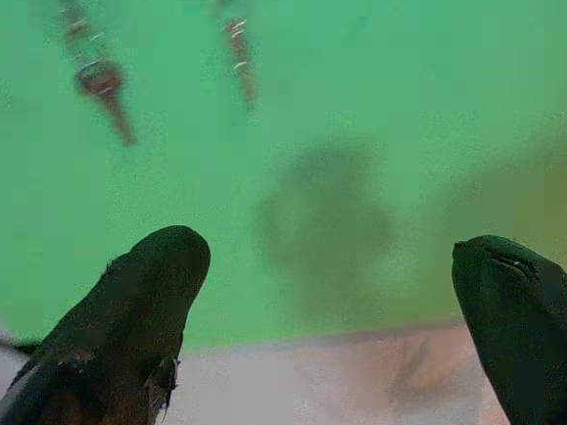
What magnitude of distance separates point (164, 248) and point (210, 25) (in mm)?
177

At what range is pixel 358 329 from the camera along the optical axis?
36.2 cm

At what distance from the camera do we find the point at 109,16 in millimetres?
223

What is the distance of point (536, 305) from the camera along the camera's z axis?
68 mm

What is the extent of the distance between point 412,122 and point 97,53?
193mm

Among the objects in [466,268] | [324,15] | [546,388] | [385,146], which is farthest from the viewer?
[385,146]

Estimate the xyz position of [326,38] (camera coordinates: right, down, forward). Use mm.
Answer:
(24, -98, 226)

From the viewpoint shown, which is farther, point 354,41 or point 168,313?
point 354,41

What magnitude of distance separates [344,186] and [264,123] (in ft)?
0.230

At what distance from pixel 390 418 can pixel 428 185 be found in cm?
30.8

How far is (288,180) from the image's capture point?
27.8 cm

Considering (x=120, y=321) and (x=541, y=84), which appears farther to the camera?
(x=541, y=84)

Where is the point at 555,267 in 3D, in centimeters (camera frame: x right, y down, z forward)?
(5.3, 1.1, 7.5)

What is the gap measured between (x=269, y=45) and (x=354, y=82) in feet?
0.178

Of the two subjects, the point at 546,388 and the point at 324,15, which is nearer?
the point at 546,388

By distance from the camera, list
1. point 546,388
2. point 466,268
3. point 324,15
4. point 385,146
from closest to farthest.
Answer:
point 546,388 → point 466,268 → point 324,15 → point 385,146

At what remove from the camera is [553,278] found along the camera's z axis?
0.072 meters

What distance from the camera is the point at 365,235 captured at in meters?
0.301

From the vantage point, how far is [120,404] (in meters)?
0.064

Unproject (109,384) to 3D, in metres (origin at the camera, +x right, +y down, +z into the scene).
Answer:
(-0.027, 0.026, 0.061)

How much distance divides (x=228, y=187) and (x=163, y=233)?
19.0cm

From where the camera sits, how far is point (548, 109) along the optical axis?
0.239 m

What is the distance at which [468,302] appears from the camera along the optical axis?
9.0 centimetres
